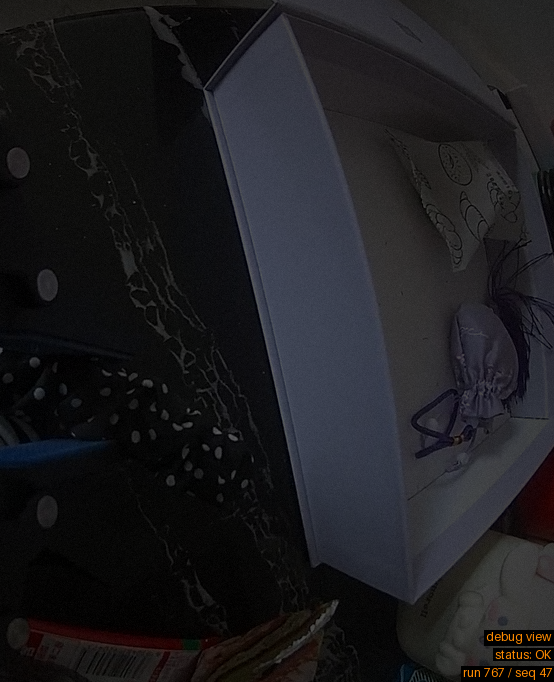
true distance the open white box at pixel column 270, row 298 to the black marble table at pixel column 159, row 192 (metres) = 0.060
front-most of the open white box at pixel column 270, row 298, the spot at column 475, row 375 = open white box at pixel column 270, row 298
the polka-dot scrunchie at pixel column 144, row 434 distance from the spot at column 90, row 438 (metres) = 0.015
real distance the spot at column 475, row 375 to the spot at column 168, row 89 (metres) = 0.216
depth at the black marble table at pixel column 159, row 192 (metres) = 0.145
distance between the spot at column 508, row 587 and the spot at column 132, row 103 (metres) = 0.273
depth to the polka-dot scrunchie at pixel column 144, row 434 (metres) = 0.103
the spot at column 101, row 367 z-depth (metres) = 0.104
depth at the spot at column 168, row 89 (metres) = 0.151
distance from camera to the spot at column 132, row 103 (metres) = 0.141
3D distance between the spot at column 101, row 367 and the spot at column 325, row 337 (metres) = 0.072
